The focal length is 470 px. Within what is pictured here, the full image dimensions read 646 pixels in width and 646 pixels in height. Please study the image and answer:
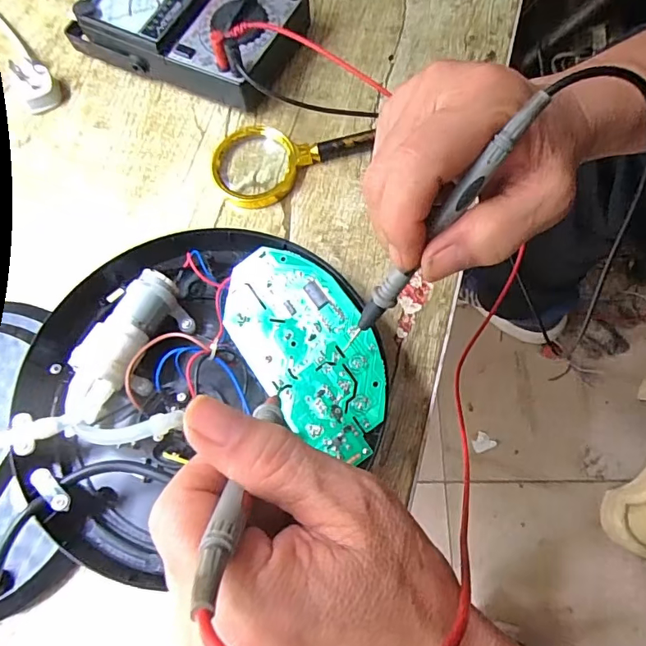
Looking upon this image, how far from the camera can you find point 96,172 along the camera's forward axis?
1.305 ft

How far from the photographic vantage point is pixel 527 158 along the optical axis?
0.662 ft

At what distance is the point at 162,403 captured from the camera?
0.305 m

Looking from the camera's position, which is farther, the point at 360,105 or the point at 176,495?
the point at 360,105

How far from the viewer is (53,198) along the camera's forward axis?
1.306ft

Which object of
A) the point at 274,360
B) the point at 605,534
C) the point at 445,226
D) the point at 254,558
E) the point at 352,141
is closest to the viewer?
the point at 254,558

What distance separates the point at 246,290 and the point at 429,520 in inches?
22.50

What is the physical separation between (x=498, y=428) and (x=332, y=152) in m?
0.567

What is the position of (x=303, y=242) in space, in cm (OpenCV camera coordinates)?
(-1.5, -6.2, 36.2)

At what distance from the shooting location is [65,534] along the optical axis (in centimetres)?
25.8

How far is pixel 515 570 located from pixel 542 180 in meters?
0.691

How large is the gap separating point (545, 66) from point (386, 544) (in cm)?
84.7

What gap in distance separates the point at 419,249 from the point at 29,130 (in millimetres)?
386

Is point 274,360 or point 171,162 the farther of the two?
point 171,162

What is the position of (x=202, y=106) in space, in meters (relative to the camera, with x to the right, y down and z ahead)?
(-0.104, -0.187, 0.407)

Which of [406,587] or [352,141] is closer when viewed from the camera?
[406,587]

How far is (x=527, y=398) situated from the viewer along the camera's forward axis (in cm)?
78.5

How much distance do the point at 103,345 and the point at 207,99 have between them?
0.242 meters

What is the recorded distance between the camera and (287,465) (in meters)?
0.151

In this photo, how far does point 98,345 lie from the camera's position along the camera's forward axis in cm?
28.4

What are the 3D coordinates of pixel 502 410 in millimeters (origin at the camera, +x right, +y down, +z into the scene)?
(295, 144, 774)

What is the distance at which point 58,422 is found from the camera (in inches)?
10.72

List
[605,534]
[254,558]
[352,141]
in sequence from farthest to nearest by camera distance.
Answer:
[605,534] → [352,141] → [254,558]
